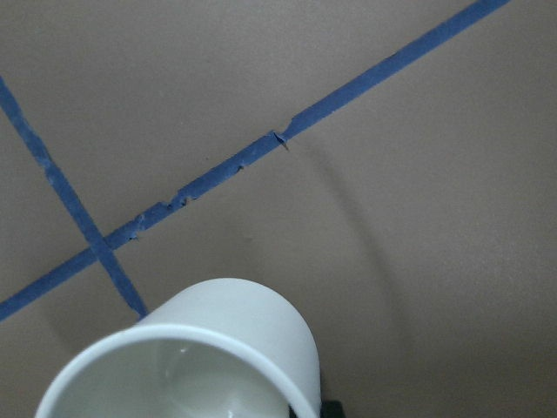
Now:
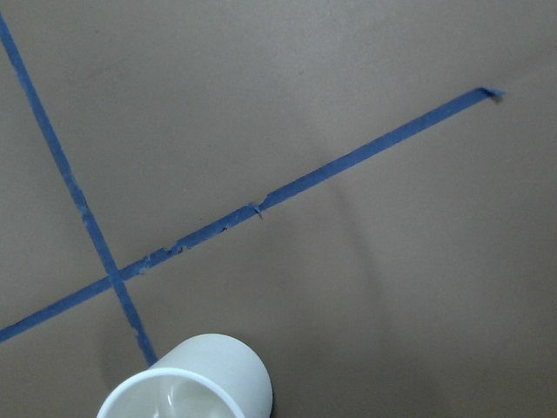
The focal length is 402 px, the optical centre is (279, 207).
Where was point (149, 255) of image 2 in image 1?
[143, 213]
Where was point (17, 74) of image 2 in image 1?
out of view
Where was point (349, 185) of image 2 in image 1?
[398, 94]
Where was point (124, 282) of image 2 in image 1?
[113, 252]
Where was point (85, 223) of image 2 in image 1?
[51, 180]
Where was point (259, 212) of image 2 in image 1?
[284, 142]
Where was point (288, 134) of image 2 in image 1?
[312, 35]
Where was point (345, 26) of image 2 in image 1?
out of view
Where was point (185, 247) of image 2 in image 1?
[190, 198]
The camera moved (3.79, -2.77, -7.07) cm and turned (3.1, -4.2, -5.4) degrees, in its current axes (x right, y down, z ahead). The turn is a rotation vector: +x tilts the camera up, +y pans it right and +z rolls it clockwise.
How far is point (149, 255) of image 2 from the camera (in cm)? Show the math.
In image 1: (143, 213)
Lens distortion: small
Corrected for the turn = (143, 213) rotated by (-3.1, 4.2, 5.4) degrees = (174, 223)
Shift in y = 223 - 255 = -32 px
Pixels from centre = 223 - 207 = 16 px
Depth = (focal length × move down - pixels from centre × move ahead) / shift = (402 × (-2.77) - 16 × (-7.07)) / (-32) = (-1113.54 - (-113.12)) / (-32) = -1000.42 / (-32) = 31.3 cm
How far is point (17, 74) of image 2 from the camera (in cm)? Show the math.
In image 1: out of view, so can't triangulate
Estimated depth ≈ 33.6 cm
